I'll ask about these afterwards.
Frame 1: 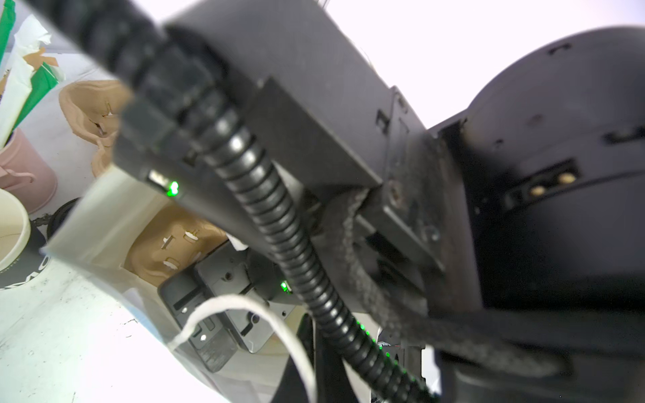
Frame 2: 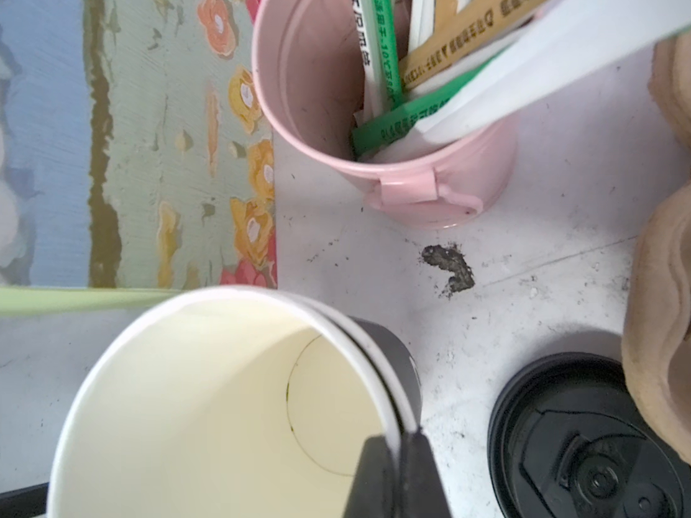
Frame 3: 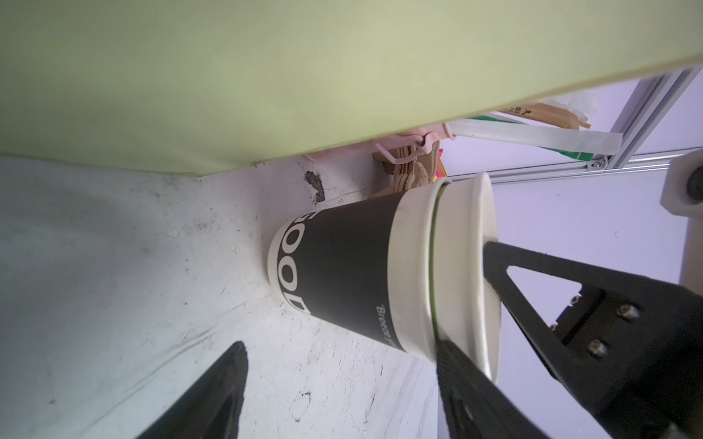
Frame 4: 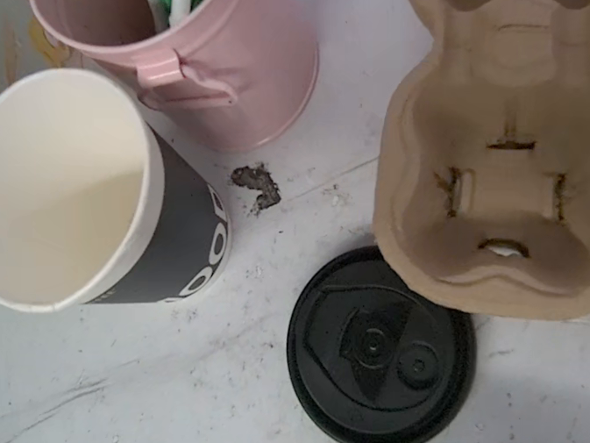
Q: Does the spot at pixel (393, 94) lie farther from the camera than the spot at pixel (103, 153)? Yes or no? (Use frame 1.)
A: no
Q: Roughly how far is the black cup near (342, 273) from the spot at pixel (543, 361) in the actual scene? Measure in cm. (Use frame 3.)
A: 12.0
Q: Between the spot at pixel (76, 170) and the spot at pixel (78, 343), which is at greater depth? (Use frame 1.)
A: spot at pixel (76, 170)
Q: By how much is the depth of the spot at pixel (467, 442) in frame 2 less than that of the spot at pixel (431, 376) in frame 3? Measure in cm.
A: 34.3
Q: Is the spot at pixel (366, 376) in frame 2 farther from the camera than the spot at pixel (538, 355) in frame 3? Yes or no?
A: no
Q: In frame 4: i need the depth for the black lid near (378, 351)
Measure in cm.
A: 26.1
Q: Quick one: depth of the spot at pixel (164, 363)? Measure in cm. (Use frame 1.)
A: 30.5
